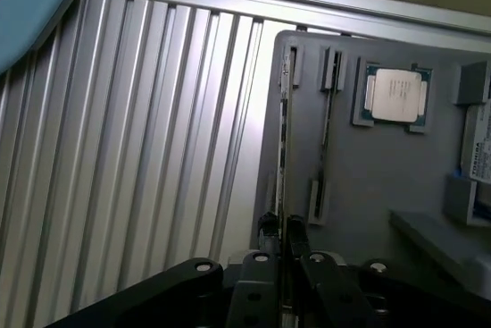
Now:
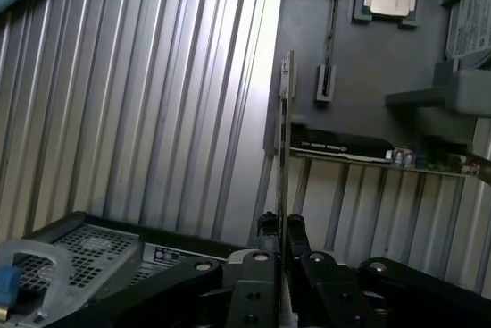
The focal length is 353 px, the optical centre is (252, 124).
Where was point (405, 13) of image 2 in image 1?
[413, 119]
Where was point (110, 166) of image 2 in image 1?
[73, 284]
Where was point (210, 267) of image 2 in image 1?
on the gripper
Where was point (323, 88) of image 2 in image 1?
[316, 208]
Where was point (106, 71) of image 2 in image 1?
[69, 176]
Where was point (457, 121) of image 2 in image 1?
[473, 240]
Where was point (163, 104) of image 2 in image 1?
[133, 214]
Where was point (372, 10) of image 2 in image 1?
[374, 115]
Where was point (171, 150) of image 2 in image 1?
[142, 267]
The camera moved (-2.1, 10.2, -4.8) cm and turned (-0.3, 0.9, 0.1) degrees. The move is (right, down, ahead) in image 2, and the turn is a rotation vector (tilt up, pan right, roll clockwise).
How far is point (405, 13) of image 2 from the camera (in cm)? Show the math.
In image 1: (413, 119)
Lens distortion: small
With the camera's turn undone = (413, 119) rotated by (0.3, -0.9, -0.1) degrees = (406, 117)
Parallax in y = 117 - 13 = 104 px
Pixels from centre = 117 - 124 = -7 px
Depth = (focal length * move down - pixels from centre * move ahead) / parallax = (353 * 10.2 - (-7) * (-4.8)) / 104 = (3600.6 - 33.6) / 104 = 3567 / 104 = 34.3 cm
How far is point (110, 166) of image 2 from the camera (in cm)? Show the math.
In image 1: (73, 284)
Lens distortion: small
With the camera's turn undone = (73, 284) rotated by (0.3, -0.9, -0.1) degrees = (67, 283)
Parallax in y = 283 - 166 = 117 px
Pixels from centre = 283 - 124 = 159 px
Depth = (focal length * move down - pixels from centre * move ahead) / parallax = (353 * 10.2 - 159 * (-4.8)) / 117 = (3600.6 - (-763.2)) / 117 = 4363.8 / 117 = 37.3 cm
